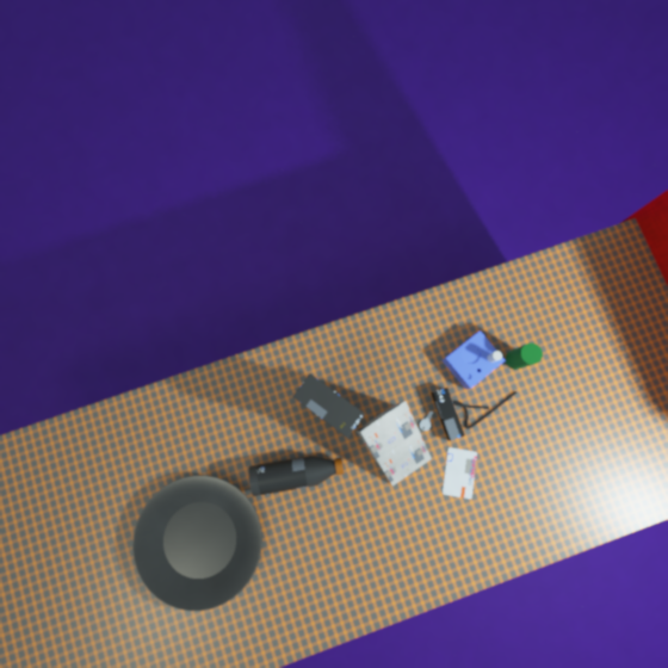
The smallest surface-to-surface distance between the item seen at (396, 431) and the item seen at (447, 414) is 45 millimetres.
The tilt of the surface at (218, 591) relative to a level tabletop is 22°.
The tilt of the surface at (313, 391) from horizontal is 0°.
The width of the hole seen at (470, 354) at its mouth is 36 millimetres.
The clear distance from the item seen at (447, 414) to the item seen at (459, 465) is 14 millimetres.
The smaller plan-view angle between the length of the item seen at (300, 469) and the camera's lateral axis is 9°.
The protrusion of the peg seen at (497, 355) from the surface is 36 millimetres.
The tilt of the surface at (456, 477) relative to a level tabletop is 0°.
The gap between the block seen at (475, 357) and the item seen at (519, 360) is 13 millimetres.
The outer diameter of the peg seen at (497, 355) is 16 millimetres.
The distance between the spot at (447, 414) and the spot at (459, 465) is 102 millimetres.
